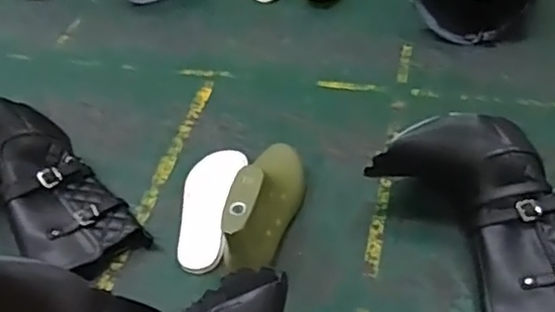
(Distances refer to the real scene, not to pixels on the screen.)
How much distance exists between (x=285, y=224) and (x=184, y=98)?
287 mm

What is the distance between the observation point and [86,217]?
25.95 inches

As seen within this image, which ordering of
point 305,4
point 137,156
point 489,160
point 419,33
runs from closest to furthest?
point 489,160, point 137,156, point 419,33, point 305,4

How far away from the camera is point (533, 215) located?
570 millimetres

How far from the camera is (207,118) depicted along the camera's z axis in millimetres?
807

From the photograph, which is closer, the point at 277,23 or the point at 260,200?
the point at 260,200

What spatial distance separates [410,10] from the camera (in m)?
0.888

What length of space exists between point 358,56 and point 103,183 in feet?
1.276

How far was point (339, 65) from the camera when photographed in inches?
33.97

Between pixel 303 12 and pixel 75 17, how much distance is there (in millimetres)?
367

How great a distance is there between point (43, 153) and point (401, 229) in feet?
1.307

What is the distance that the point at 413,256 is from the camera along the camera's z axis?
24.60 inches

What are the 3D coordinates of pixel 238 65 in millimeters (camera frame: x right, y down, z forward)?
(-55, -130, 890)

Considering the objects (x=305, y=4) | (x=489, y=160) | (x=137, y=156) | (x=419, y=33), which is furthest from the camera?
(x=305, y=4)

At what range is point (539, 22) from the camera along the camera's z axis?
0.889 m

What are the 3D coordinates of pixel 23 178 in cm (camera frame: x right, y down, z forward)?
(-26.9, 2.4, 67.5)

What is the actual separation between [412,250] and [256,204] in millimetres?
172

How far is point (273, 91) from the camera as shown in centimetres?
83.4

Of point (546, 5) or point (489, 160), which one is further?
point (546, 5)

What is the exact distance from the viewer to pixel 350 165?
72.5cm

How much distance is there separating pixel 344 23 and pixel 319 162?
312mm

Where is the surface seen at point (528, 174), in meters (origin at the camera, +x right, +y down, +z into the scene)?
(0.241, 0.017, 0.579)

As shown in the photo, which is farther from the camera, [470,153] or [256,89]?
[256,89]
